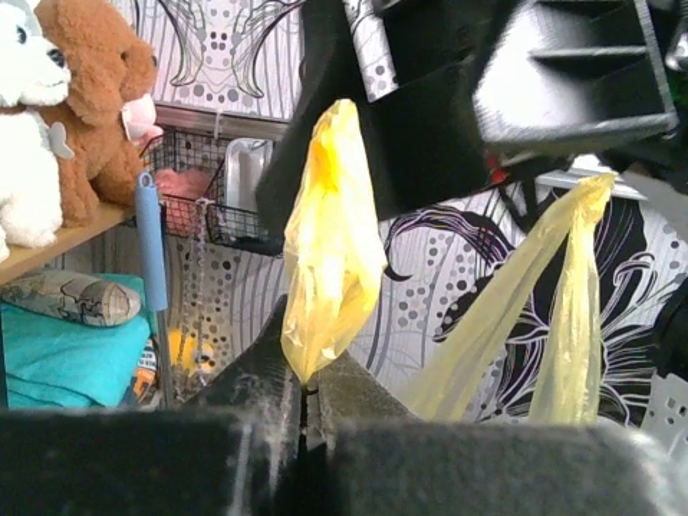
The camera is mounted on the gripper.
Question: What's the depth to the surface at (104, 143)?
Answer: 56.4cm

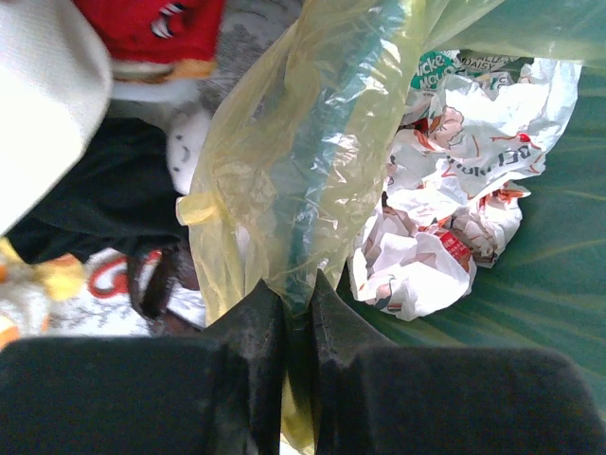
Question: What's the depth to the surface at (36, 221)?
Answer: 33.7cm

